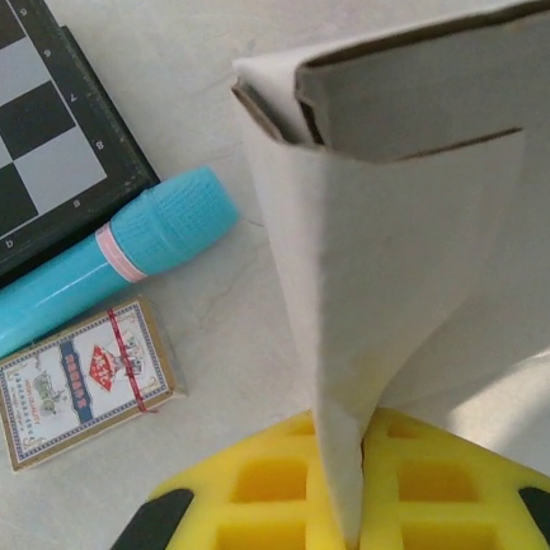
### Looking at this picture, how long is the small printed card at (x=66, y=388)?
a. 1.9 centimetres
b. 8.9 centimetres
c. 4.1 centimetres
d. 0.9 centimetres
b

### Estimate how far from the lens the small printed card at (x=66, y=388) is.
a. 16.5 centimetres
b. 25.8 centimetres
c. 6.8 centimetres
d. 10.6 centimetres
b

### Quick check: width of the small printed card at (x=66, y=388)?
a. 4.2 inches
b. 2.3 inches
b

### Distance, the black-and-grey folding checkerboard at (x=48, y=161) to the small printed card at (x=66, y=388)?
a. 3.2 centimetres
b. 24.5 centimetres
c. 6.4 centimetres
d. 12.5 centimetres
d

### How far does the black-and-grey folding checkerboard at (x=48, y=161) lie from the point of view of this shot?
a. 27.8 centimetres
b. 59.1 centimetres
a

